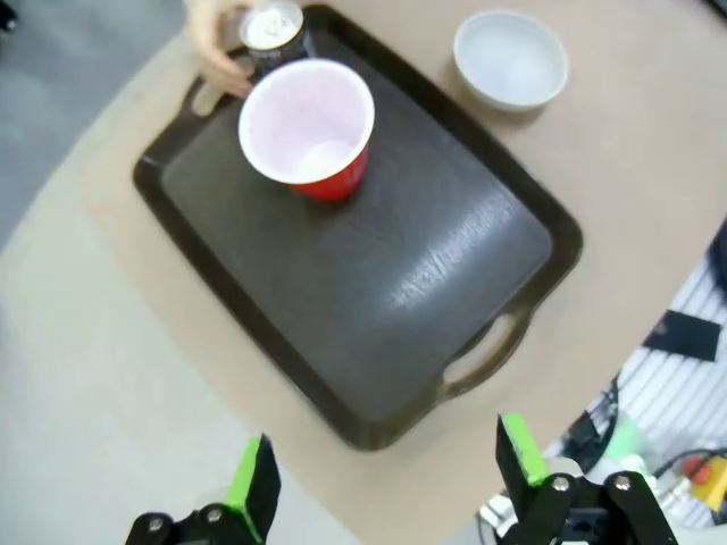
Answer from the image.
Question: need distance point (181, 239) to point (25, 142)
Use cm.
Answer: 150.5 centimeters.

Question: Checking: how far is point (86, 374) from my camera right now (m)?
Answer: 0.438 meters.

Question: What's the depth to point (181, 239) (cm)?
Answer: 37.1 centimeters.

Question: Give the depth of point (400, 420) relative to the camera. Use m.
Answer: 0.364 meters.

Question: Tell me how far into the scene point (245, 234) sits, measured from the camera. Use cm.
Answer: 37.2 centimeters.

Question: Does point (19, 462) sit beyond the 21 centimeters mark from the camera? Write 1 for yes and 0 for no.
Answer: 1

